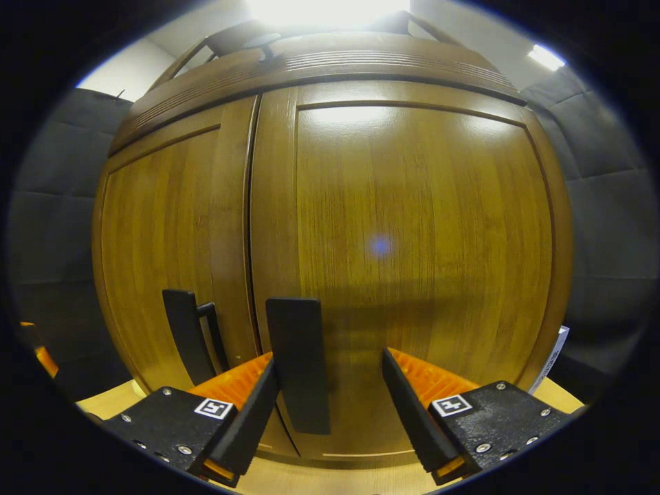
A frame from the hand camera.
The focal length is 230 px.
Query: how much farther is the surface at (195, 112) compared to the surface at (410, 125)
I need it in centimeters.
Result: 2.1cm
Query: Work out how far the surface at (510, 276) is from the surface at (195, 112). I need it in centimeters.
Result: 33.1cm
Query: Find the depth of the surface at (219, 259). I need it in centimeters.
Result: 15.0cm
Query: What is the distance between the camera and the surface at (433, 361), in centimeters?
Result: 13.1cm
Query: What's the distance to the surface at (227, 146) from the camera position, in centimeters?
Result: 14.8cm
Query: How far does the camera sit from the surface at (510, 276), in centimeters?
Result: 12.3cm
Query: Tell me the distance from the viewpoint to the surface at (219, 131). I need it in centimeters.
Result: 14.9cm
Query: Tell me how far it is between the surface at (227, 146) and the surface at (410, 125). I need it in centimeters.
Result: 14.4cm
